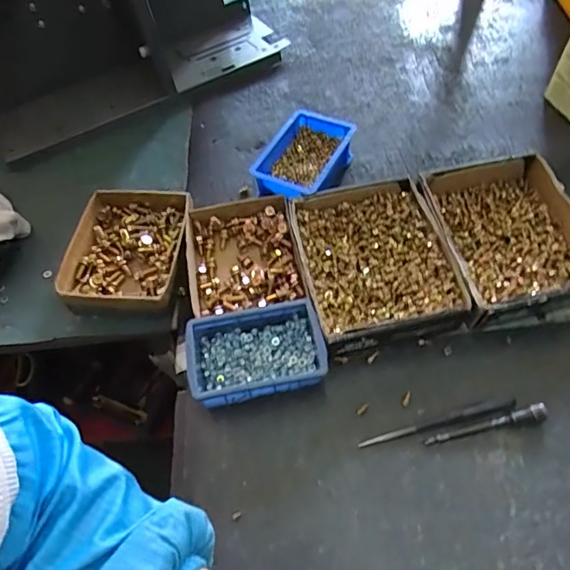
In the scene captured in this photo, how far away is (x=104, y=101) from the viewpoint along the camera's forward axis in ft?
2.984

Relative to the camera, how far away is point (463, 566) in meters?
0.450

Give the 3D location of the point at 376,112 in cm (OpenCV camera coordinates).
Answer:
(15.1, -28.6, 79.3)

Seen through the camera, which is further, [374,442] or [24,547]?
[374,442]

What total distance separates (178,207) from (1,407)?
412 millimetres

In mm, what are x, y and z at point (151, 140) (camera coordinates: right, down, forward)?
(-215, -232, 769)

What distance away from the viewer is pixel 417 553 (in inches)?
17.93

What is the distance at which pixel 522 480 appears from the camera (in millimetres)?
487

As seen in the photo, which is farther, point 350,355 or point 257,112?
point 257,112

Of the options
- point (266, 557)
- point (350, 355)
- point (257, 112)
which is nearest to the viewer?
point (266, 557)

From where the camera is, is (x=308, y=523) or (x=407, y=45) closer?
(x=308, y=523)

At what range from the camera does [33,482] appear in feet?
0.947

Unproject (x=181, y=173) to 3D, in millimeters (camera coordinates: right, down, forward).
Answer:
(-151, -163, 704)

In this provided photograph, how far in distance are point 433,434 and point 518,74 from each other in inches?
26.84

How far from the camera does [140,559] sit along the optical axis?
0.946ft

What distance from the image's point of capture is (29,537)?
0.290m

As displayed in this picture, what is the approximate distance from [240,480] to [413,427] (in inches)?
7.53

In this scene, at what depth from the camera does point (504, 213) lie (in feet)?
2.113

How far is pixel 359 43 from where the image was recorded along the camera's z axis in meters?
0.911

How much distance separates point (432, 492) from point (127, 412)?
747 mm

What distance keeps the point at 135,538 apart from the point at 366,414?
292mm

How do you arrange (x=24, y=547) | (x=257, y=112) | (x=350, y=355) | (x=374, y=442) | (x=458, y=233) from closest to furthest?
(x=24, y=547), (x=374, y=442), (x=350, y=355), (x=458, y=233), (x=257, y=112)

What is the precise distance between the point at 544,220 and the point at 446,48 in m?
0.434
